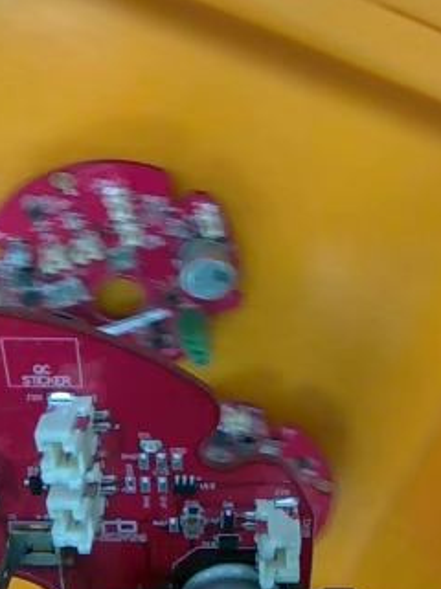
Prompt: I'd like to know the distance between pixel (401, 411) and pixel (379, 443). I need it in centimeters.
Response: about 1.8 cm

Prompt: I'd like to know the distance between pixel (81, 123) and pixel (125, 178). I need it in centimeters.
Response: about 2.5 cm

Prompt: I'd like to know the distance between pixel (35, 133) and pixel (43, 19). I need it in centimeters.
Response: about 3.7 cm

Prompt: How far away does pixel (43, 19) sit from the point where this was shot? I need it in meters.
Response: about 0.226 m

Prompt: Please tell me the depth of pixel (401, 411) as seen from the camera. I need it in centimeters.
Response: about 30.5 cm

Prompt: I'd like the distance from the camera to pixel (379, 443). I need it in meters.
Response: about 0.311 m

